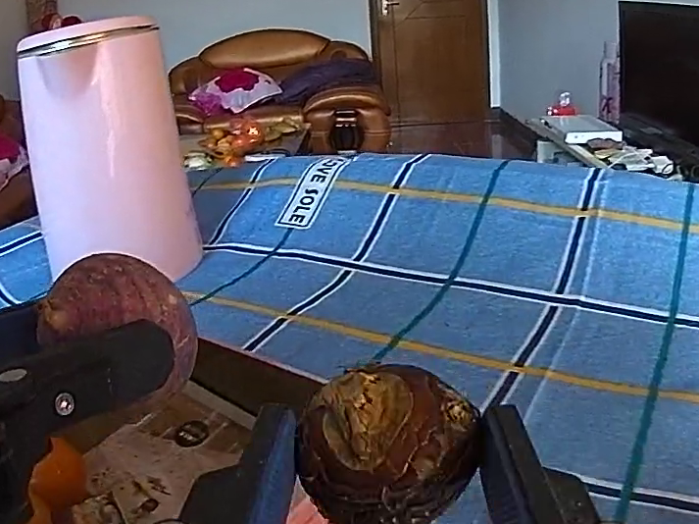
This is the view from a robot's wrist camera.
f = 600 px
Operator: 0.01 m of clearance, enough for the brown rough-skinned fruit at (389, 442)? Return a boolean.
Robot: false
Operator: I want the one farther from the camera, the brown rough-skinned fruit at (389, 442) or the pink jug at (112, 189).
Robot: The pink jug lies farther out.
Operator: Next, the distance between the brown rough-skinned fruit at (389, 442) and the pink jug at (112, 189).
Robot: Estimated: 38.3 cm.
